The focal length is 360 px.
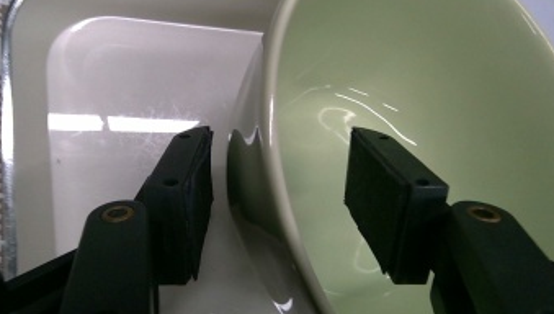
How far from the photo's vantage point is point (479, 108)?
0.13 meters

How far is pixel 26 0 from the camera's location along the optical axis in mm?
91

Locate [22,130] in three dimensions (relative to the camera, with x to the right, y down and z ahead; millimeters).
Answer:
(-70, -7, 93)

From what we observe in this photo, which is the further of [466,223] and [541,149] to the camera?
[541,149]

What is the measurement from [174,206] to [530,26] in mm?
111

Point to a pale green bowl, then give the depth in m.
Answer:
[417,82], 0.131 m

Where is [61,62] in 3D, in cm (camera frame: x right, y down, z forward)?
(-6.7, -2.9, 10.6)

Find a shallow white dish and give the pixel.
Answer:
(115, 64)

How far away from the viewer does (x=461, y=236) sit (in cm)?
6.4

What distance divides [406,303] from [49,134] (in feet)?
0.39

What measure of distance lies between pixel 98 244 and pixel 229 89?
85 mm

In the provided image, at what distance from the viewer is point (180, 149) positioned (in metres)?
0.09

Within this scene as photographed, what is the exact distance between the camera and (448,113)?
0.439 feet

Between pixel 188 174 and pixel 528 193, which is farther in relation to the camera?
pixel 528 193

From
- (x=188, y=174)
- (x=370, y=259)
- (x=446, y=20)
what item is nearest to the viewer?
(x=188, y=174)

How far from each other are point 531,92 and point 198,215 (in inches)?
4.26

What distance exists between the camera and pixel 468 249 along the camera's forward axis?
0.06 meters

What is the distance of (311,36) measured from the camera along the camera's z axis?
0.329ft

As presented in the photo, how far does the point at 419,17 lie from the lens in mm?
108
